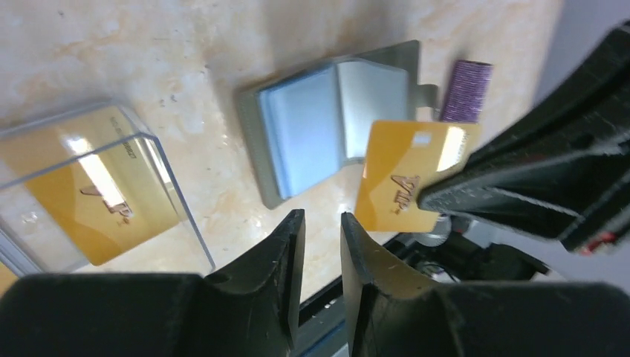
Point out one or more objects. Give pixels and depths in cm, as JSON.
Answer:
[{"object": "orange credit card", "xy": [397, 175], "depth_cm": 17.6}]

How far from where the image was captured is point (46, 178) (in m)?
0.163

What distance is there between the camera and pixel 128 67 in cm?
17.0

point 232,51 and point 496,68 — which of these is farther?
point 496,68

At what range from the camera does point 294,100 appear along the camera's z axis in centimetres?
23.2

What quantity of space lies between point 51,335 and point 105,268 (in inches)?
8.54

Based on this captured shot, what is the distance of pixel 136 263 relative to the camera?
22.1 cm

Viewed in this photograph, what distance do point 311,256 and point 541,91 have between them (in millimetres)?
523

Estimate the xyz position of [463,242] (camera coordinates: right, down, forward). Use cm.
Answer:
(22.2, 9.9, 49.3)

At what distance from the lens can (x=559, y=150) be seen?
149 millimetres

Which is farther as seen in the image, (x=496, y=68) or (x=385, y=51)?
(x=496, y=68)

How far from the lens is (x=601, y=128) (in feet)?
0.456

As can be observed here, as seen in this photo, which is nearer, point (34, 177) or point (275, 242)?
point (275, 242)

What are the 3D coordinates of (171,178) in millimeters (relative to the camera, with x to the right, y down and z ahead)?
(-98, 0, 211)

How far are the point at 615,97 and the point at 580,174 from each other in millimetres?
40

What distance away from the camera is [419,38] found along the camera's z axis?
0.307 m

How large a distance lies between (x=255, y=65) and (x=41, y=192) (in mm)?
140

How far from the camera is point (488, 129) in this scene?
1.624ft
